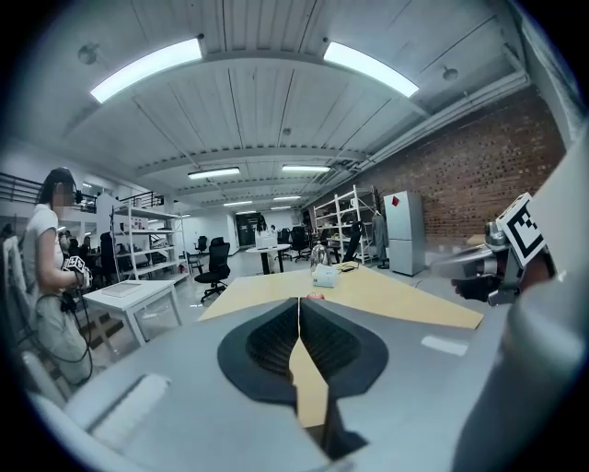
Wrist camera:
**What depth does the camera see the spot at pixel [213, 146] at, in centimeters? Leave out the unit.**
221.9

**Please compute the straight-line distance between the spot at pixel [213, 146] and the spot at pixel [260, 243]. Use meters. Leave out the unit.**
2.196

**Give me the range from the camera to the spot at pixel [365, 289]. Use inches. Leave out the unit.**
24.6

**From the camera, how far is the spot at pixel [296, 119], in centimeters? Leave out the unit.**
194.0

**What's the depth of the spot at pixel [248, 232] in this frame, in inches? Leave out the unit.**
214.1

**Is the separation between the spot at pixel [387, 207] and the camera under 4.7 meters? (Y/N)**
Y

